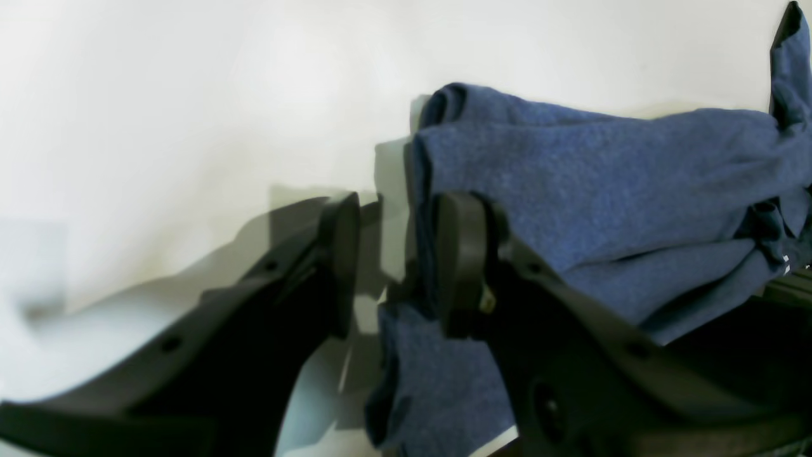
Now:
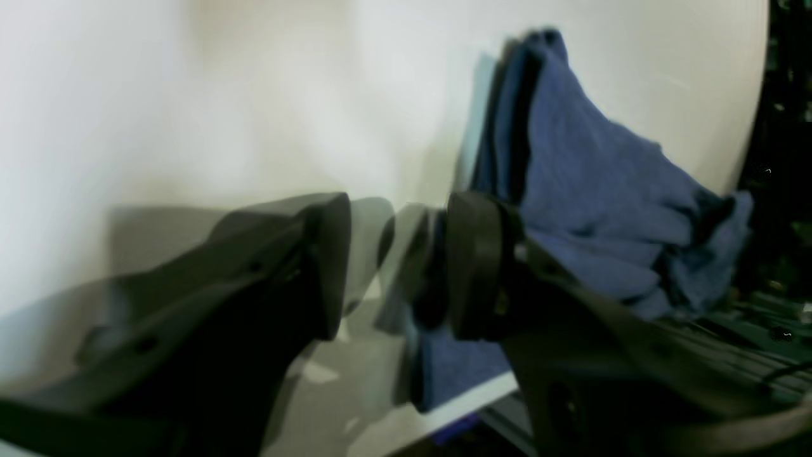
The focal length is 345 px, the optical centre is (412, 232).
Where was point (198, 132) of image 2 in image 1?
[108, 327]
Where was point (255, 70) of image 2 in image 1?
[140, 258]
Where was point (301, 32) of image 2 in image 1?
[172, 206]
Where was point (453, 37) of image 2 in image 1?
[343, 132]
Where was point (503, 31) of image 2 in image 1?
[407, 95]
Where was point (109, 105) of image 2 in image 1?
[28, 336]
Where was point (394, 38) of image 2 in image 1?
[273, 165]
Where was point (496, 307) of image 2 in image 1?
on the gripper
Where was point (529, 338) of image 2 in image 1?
on the gripper
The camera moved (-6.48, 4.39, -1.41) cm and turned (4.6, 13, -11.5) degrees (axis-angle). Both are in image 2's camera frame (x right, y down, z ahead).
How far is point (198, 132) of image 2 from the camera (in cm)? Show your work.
Same point in image 1: (108, 327)
Lens distortion: small
With the camera's turn undone = (108, 327) rotated by (-4.6, -13, 11.5) degrees = (-103, 298)
Disparity in x = -103 - 198 = -301 px
Pixels from centre = -103 - 412 = -515 px
Depth = (focal length * move right - pixels from centre * move ahead) / disparity = (345 * (-6.48) - (-515) * (-1.41)) / (-301) = (-2235.6 - 726.15) / (-301) = -2961.75 / (-301) = 9.8 cm
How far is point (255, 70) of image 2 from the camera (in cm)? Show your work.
Same point in image 1: (140, 258)
Lens distortion: small
With the camera's turn undone = (140, 258) rotated by (-4.6, -13, 11.5) degrees = (-22, 218)
Disparity in x = -22 - 255 = -277 px
Pixels from centre = -22 - 412 = -434 px
Depth = (focal length * move right - pixels from centre * move ahead) / disparity = (345 * (-6.48) - (-434) * (-1.41)) / (-277) = (-2235.6 - 611.94) / (-277) = -2847.54 / (-277) = 10.3 cm
